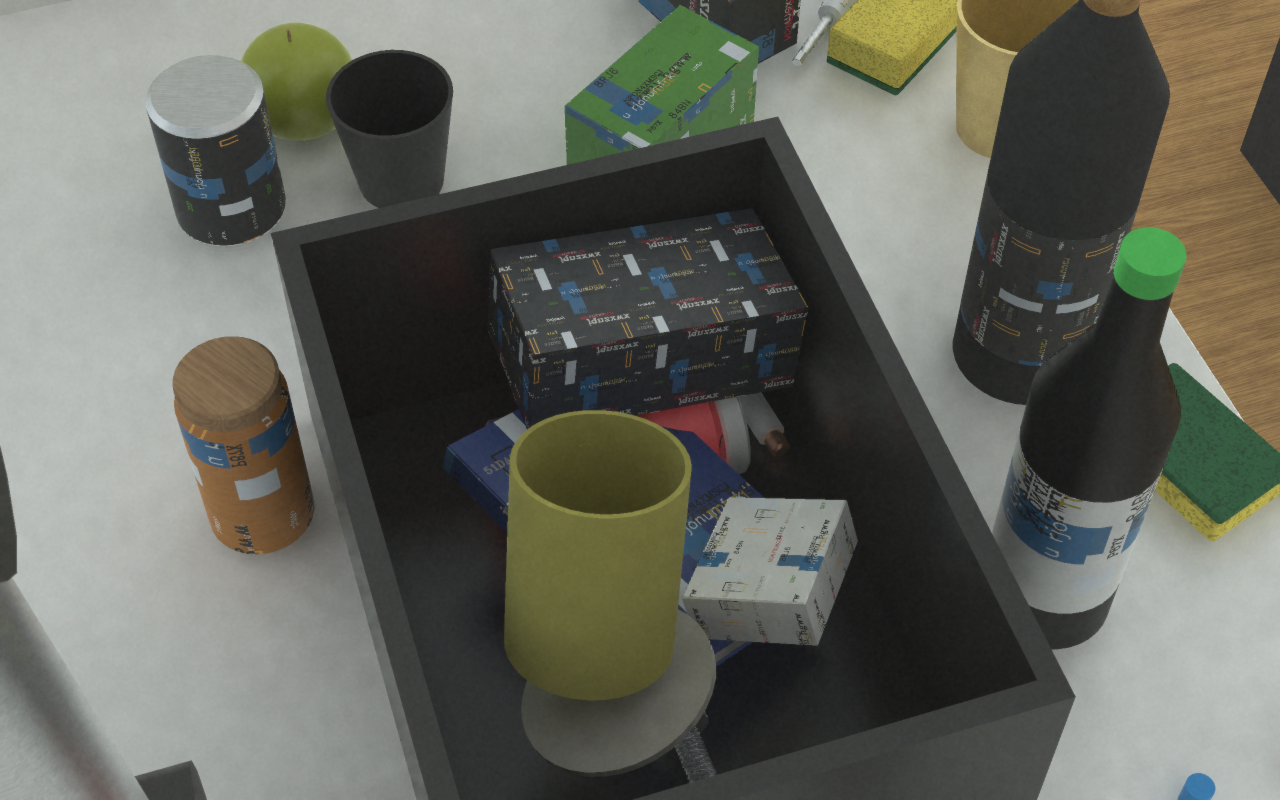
<question>Compare the depth of the box at <772, 570> and the can at <217, 149>. Which is farther?</question>
<answer>Looks like the can.</answer>
<question>What is the depth value of the mug at <594, 566>, in cm?</question>
<answer>It's 90.6 cm away.</answer>
<question>Depth to pixel <729, 121>, please. [cm]</question>
<answer>Pixel <729, 121> sits about 134.1 cm away.</answer>
